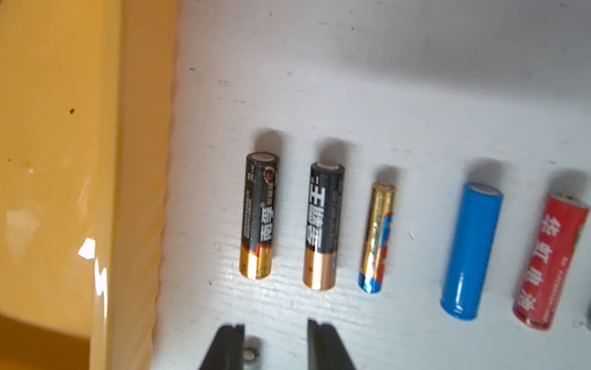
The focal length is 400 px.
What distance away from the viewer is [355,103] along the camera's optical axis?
161 mm

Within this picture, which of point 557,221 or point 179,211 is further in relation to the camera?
point 179,211

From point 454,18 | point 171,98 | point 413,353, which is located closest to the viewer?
point 454,18

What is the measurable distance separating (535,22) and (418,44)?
0.132 feet

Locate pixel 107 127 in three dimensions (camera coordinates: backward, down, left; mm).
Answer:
(-108, -15, 52)

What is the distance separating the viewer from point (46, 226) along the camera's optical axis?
194 mm

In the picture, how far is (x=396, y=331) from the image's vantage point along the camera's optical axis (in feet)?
0.62

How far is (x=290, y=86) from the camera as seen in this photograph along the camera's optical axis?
16.2 centimetres

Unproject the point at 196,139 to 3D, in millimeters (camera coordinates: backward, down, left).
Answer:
(-174, -19, 44)

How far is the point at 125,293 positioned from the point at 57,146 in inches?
3.32

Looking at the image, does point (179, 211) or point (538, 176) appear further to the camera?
point (179, 211)

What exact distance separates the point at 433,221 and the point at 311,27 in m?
0.09

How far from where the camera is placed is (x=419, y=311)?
185mm

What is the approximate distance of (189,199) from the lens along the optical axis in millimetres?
183

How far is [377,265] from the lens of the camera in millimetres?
172

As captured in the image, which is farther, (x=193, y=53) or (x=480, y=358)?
(x=480, y=358)

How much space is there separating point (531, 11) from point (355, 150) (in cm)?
7.9

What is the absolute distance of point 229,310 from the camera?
0.648 feet

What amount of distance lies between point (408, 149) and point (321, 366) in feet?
0.33

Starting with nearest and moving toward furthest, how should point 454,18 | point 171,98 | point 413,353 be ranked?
point 454,18 → point 171,98 → point 413,353

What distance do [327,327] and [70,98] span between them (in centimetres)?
14.8

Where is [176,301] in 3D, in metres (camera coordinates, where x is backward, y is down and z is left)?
(-0.200, 0.050, 0.057)

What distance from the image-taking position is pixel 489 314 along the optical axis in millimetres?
182
